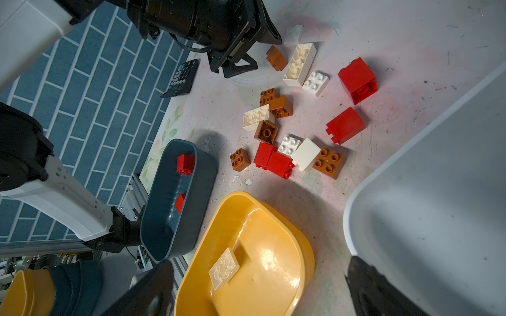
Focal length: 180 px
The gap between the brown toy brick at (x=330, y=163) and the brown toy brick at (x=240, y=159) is 0.13 metres.
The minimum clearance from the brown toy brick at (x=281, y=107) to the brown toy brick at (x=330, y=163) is 0.09 metres.
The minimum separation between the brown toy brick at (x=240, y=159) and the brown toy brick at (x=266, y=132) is 0.04 metres.
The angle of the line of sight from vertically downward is 42 degrees.
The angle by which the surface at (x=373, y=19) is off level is 0 degrees.
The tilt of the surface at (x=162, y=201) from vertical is 8 degrees.
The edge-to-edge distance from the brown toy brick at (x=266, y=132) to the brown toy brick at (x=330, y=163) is 0.10 metres.
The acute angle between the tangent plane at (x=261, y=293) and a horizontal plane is 1 degree.
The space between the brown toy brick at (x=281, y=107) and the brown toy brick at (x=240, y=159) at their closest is 0.08 metres.
